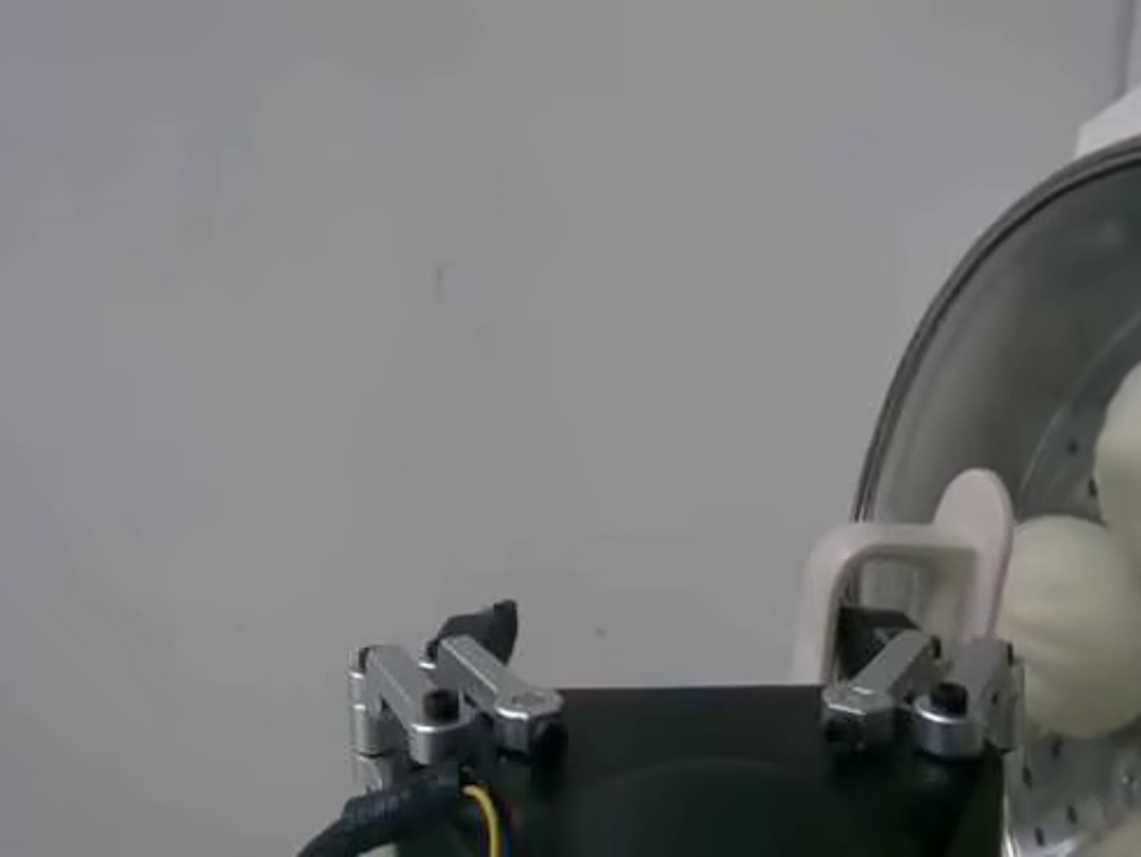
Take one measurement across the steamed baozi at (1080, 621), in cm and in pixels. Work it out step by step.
True size ≈ 7.7 cm
Endpoints: (1080, 520), (1080, 737)
Size in pixels = 737 − 520 = 217 px
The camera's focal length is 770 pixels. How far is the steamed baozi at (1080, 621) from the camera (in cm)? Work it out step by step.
Distance from the camera = focal length × true size / size in pixels = 770 × 7.7 / 217 = 27.3 cm
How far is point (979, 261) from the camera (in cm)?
27.5
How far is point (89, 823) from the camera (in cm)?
50.8
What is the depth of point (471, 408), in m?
0.524
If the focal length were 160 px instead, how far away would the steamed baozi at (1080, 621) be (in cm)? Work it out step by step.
Distance from the camera = focal length × true size / size in pixels = 160 × 7.7 / 217 = 5.7 cm
